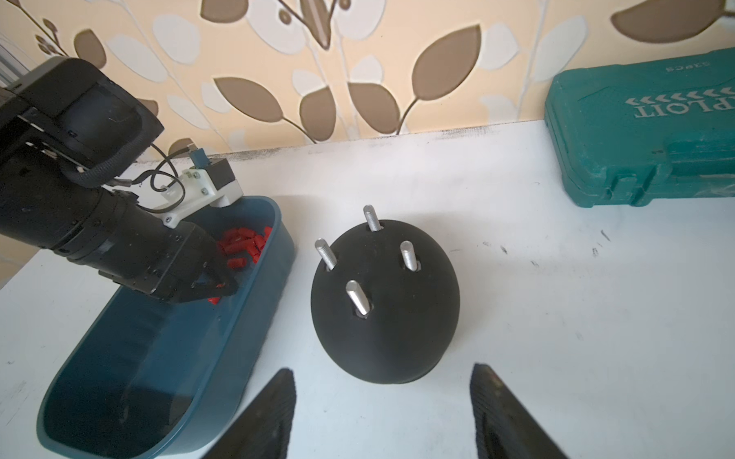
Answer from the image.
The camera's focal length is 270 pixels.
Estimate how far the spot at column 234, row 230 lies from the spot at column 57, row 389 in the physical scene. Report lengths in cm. That's roughly 20.7 cm.
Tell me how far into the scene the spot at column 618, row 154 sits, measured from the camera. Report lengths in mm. The spot at column 618, row 154 sits about 258 mm away.
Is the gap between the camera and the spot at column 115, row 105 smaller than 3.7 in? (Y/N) N
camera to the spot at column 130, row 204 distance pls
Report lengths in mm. I'd estimate 243 mm.
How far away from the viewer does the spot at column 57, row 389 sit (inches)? I'd estimate 10.1 in.
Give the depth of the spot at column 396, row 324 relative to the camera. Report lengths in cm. Estimated at 18.1 cm.
